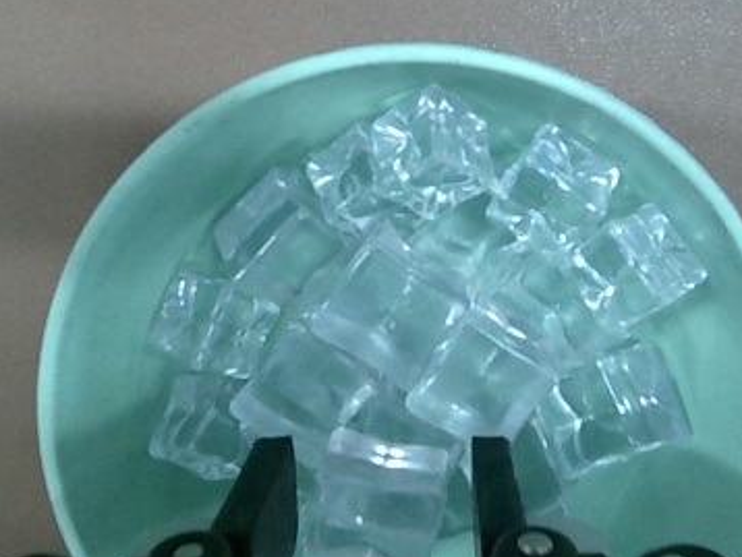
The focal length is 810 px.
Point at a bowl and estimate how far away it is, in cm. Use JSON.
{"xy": [711, 491], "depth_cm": 15.0}
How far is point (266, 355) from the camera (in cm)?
16.6
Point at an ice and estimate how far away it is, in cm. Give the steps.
Pixel: (376, 516)
Edges: (315, 501), (439, 527)
Span in pixels = √((439 − 315)² + (527 − 501)²) = 127 px
Physical span ≈ 2.5 cm
Depth = focal length × physical span / span in pixels = 810 × 2.5 / 127 = 15.9 cm
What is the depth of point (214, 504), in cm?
17.2
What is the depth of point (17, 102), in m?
0.189
